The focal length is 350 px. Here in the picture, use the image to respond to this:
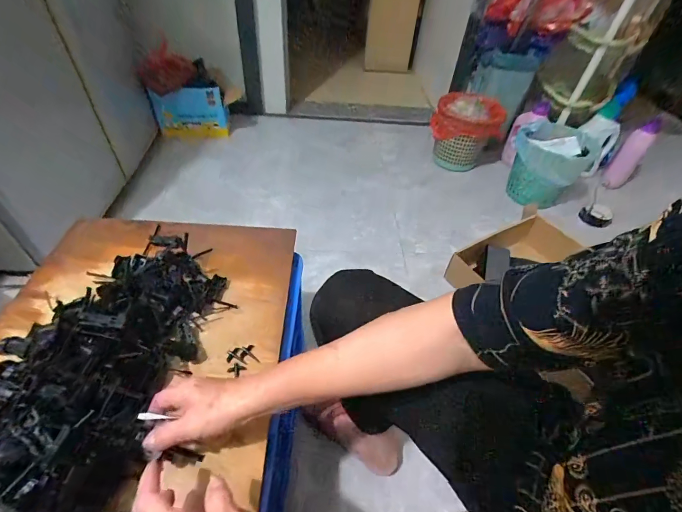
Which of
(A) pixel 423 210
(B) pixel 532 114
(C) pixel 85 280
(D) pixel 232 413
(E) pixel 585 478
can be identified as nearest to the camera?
(E) pixel 585 478

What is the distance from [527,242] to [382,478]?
56.7cm

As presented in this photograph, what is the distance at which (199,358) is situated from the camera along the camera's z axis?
47.0cm

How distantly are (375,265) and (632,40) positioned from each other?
1092 millimetres

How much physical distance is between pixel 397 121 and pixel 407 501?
4.925 ft

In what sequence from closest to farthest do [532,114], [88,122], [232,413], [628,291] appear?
[628,291] < [232,413] < [88,122] < [532,114]

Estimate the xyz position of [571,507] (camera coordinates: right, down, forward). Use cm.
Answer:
(17.0, 18.6, 25.7)

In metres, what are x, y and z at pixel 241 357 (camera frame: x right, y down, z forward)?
(-0.135, 0.138, 0.476)

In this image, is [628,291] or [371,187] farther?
[371,187]

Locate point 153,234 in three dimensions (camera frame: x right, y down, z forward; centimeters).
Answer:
(-33.0, -3.7, 61.3)

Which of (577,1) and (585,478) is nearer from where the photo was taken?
(585,478)

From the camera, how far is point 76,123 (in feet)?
3.350

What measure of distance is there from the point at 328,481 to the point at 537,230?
0.662 m

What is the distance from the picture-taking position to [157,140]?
123.5 cm

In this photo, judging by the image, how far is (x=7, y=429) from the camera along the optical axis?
0.316m

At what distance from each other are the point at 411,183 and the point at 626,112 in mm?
781

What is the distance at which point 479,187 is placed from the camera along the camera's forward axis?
4.683 ft

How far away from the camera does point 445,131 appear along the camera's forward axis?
1.275 metres

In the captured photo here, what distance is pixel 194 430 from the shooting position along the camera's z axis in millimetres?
332

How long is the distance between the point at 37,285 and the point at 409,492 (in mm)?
726

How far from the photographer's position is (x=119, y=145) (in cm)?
110.8

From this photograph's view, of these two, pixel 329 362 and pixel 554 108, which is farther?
pixel 554 108

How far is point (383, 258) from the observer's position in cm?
105.0
